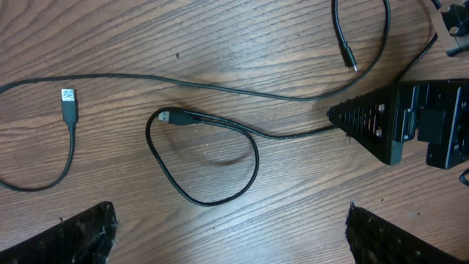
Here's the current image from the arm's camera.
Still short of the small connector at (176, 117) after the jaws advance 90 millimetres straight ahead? yep
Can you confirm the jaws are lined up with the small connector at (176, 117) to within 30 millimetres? nope
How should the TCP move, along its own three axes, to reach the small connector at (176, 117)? 68 millimetres to the left, 36 millimetres down, 188 millimetres forward
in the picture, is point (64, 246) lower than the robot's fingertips yep
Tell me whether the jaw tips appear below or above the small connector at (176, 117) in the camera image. below
